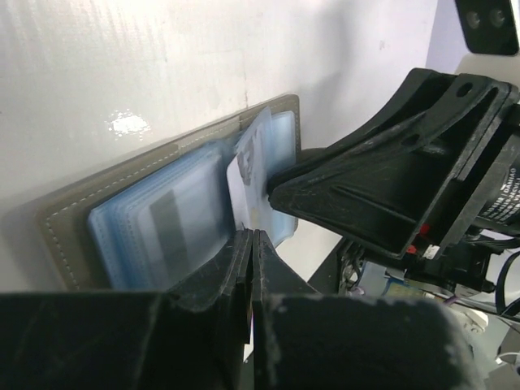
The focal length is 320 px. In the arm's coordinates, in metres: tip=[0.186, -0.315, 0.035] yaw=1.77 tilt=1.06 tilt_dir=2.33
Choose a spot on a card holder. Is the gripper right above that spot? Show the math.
Card holder: pixel (62, 217)
Going straight down, the gripper lands at: (223, 222)
Error right in the image ≈ -0.067 m
Error up in the image ≈ 0.028 m
Image right, in the arm's axes = (cos(yaw), sin(yaw)) = (cos(1.77), sin(1.77)) = (-0.198, 0.980)
Image up, in the arm's axes = (-sin(yaw), cos(yaw)) = (-0.980, -0.198)
Move = error right × image right + error up × image up = -0.067 × (-0.198, 0.980) + 0.028 × (-0.980, -0.198) = (-0.014, -0.071) m
Goal = tip + move = (0.186, -0.315) + (-0.014, -0.071) = (0.172, -0.386) m
Distance to move = √((-0.014)² + (-0.071)²) = 0.072 m
Lined up (within 0.02 m)? 0.072 ≥ 0.02, so no
